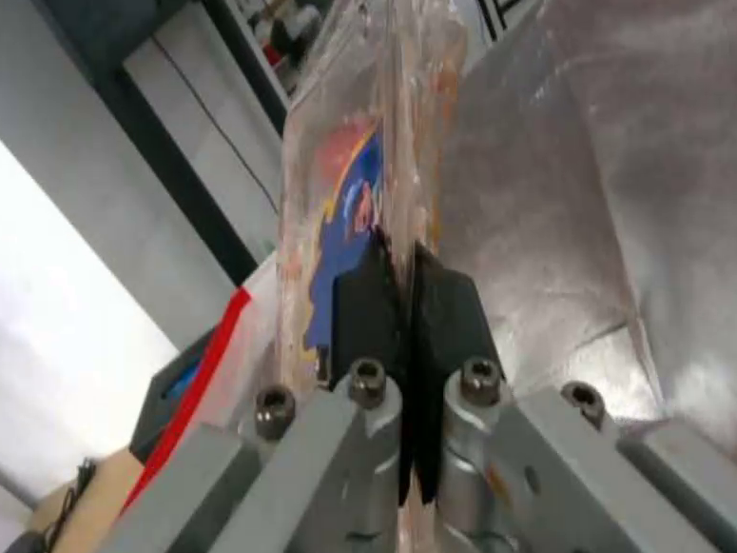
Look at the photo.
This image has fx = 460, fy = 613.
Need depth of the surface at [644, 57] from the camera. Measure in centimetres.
21.4 centimetres
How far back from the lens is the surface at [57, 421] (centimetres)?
93.8 centimetres
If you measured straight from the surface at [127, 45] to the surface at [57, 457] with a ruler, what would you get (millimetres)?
696 millimetres
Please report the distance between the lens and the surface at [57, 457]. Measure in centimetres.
99.0 centimetres
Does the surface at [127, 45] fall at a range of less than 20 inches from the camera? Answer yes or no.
no
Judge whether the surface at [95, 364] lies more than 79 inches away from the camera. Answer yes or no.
no
